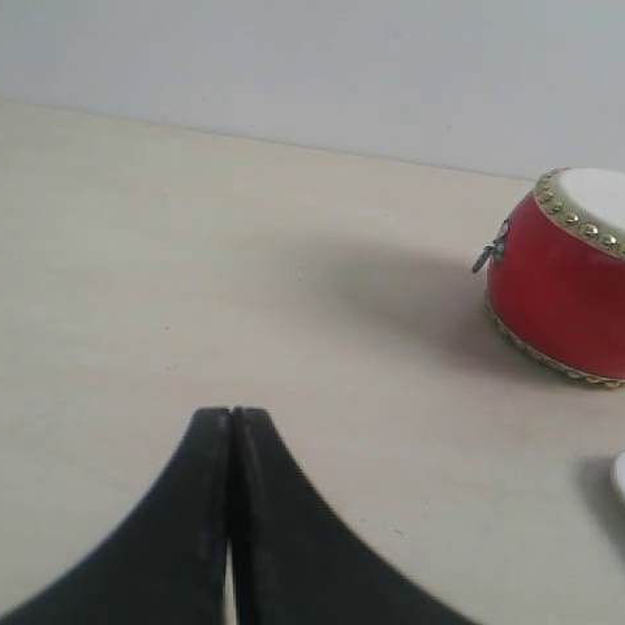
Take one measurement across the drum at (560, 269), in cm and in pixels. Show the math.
Actual size ≈ 13.6 cm
Endpoints: (560, 169), (560, 373)
Size in the image = 373 - 169 = 204 px
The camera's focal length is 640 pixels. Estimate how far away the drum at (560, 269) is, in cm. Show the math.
Distance = focal length * actual size / size in the image = 640 * 13.6 / 204 = 42.7 cm
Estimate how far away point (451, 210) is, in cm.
61.6
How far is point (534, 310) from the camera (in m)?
0.419
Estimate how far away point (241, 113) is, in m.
0.669
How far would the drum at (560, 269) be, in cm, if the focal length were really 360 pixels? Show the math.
Distance = focal length * actual size / size in the image = 360 * 13.6 / 204 = 24.0 cm
